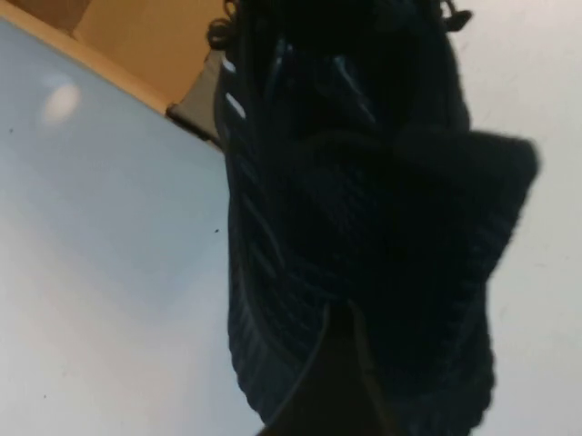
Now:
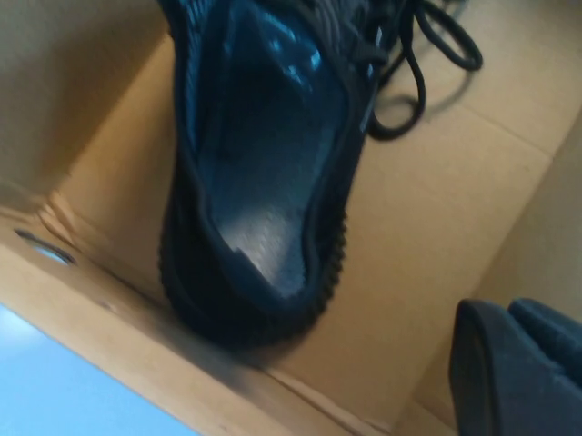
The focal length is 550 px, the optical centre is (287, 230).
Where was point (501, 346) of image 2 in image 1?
on the gripper
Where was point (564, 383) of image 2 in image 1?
on the gripper
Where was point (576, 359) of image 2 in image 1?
on the gripper
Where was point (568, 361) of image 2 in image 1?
on the gripper
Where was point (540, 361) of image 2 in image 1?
on the gripper
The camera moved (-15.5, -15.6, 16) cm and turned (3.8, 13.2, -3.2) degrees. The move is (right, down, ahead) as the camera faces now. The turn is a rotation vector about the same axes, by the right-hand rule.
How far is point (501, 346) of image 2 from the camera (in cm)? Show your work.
Same point in image 1: it moves with the camera, so can't triangulate
Depth ≈ 9.1 cm
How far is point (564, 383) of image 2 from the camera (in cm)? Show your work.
Same point in image 1: it moves with the camera, so can't triangulate
Depth ≈ 8.1 cm
